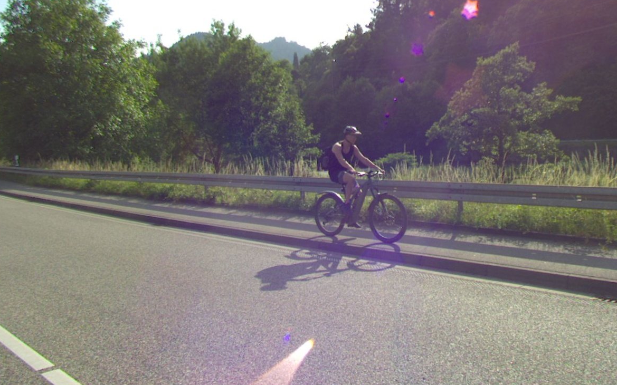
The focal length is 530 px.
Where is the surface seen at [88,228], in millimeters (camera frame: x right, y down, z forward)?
(-4859, 744, 12478)

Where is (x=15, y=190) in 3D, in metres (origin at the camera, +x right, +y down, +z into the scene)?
(-13.59, -0.19, 26.31)

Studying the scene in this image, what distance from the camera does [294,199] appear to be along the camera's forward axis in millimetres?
11647

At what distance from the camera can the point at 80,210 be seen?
53.6 ft

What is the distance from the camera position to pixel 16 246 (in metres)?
9.97

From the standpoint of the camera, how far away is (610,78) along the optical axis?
74.4m

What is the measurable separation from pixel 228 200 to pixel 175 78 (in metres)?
33.6

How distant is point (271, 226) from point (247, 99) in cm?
2983

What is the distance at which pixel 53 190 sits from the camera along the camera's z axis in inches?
922

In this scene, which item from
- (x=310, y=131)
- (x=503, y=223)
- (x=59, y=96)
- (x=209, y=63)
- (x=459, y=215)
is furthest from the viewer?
(x=209, y=63)

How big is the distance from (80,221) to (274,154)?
79.0 ft

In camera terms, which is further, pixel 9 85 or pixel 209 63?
pixel 209 63

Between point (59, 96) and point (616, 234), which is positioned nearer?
point (616, 234)

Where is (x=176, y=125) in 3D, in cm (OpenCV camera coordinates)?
(-1146, -573, 4729)

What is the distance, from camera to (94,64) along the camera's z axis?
29671 mm

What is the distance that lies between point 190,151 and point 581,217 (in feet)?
141

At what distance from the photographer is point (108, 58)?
32159 millimetres

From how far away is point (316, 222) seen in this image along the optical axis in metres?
9.18

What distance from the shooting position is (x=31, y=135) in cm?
3121

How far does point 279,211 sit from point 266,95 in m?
30.9

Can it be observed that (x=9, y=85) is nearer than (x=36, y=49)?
No

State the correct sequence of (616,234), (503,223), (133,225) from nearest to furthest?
(616,234) < (503,223) < (133,225)

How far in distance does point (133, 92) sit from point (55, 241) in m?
25.1
